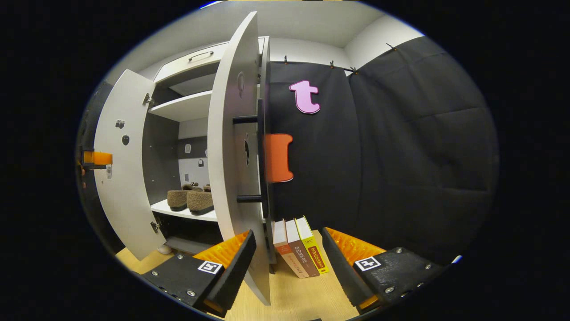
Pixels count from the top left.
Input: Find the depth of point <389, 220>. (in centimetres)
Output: 57.0 cm.
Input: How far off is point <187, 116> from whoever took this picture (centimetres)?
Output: 52.9 cm.
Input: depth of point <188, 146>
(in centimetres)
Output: 60.4 cm.
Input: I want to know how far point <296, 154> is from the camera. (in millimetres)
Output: 735 mm.
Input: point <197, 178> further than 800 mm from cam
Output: No.
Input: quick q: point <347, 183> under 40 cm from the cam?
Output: No.
